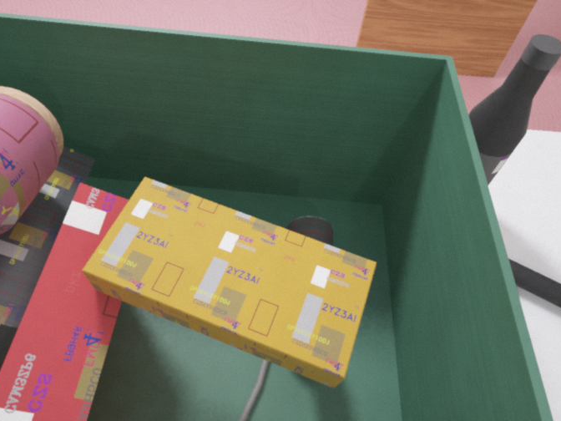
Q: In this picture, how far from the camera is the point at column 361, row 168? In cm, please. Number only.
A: 51.5
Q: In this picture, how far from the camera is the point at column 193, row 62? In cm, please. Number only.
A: 41.0
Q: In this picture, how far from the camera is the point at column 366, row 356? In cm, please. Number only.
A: 45.2
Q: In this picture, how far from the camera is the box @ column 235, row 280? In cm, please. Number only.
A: 29.4
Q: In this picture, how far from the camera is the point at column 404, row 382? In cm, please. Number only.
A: 42.2
